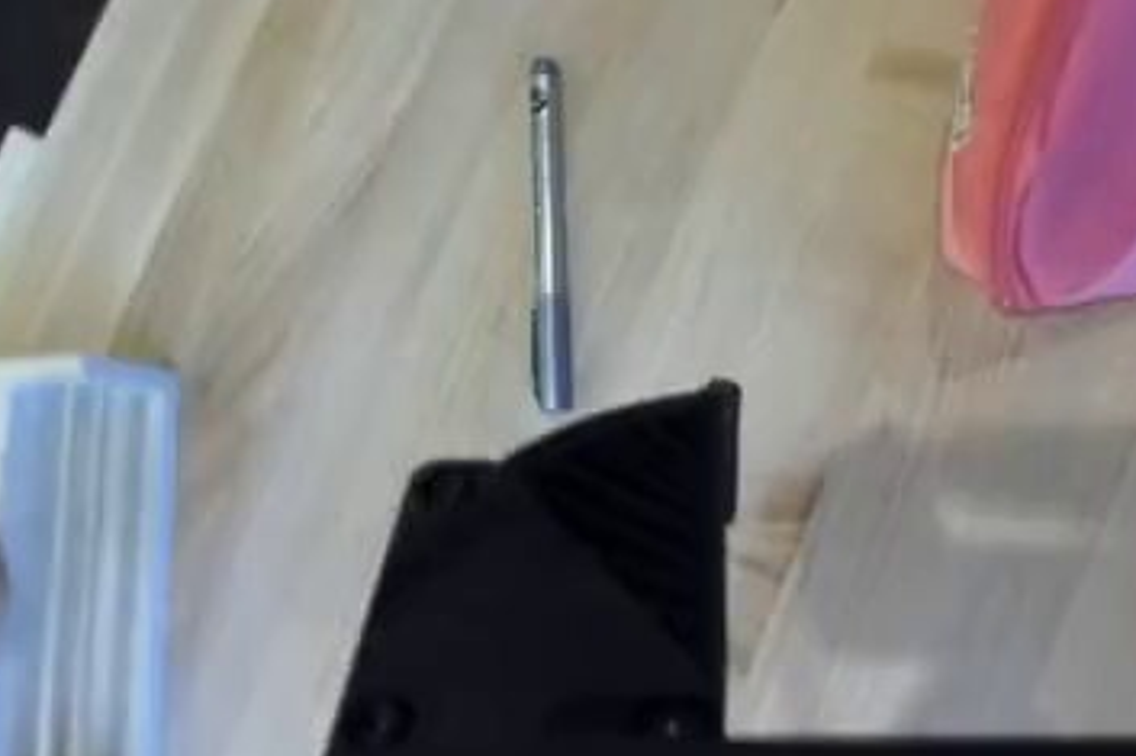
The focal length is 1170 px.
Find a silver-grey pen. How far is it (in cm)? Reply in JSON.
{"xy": [548, 152], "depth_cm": 46.7}
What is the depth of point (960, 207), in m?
0.349
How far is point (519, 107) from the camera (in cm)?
48.0
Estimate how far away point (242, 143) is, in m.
0.519
